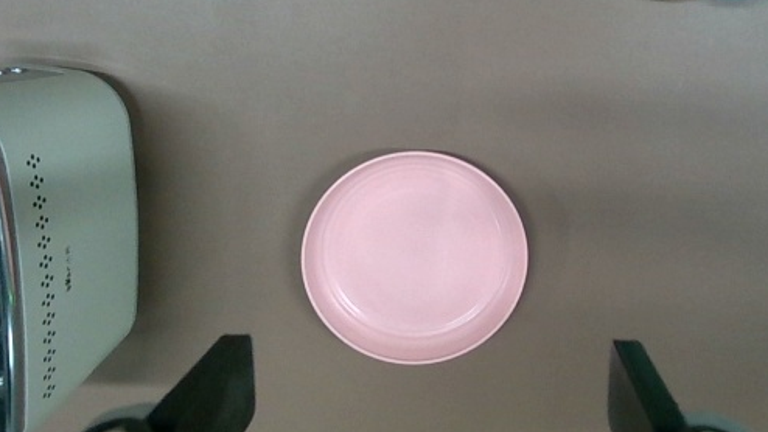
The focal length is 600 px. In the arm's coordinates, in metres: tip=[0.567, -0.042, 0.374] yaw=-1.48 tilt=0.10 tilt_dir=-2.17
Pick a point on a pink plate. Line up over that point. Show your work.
Pink plate: pixel (415, 257)
Going straight down, the gripper lands at: (427, 154)
Gap right in the picture ≈ -0.013 m
Gap up in the picture ≈ -0.098 m
Picture right, in the arm's axes = (cos(yaw), sin(yaw)) = (cos(-1.48), sin(-1.48)) = (0.091, -0.996)
Picture up, in the arm's axes = (-sin(yaw), cos(yaw)) = (0.996, 0.091)
Move = gap right * picture right + gap up * picture up = -0.013 * (0.091, -0.996) + (-0.098) * (0.996, 0.091) = (-0.099, 0.004) m
Target = tip + move = (0.567, -0.042) + (-0.099, 0.004) = (0.468, -0.038) m
Length of the move = sqrt((-0.099)^2 + 0.004^2) = 0.099 m
Lined up already (within 0.02 m)? 0.099 >= 0.02, so no
